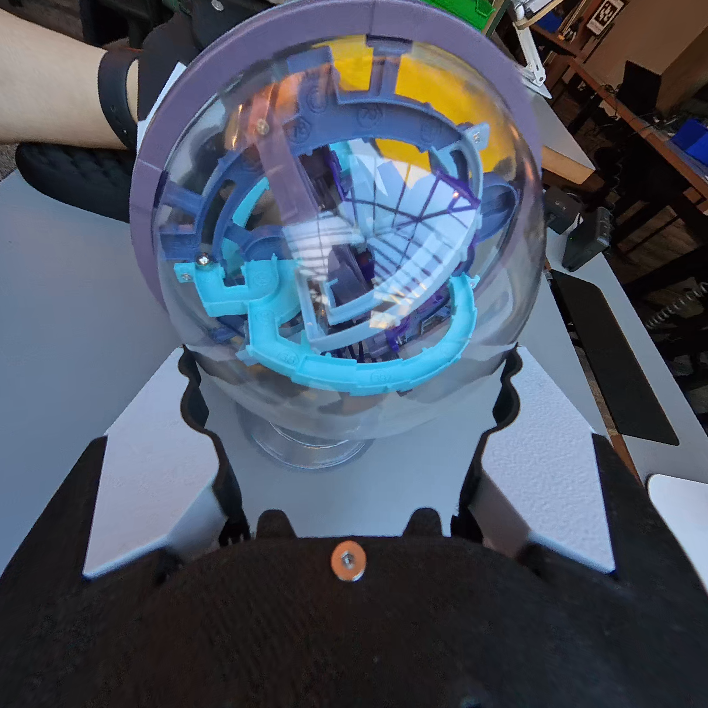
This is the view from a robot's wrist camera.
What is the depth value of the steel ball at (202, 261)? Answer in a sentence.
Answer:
It's roughly 9.3 centimeters from the lens.
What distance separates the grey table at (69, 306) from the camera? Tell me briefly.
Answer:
Roughly 20.2 centimeters from the viewpoint.
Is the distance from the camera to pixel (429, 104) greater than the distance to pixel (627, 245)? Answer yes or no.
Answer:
No
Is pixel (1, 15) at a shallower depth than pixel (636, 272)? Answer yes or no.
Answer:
Yes
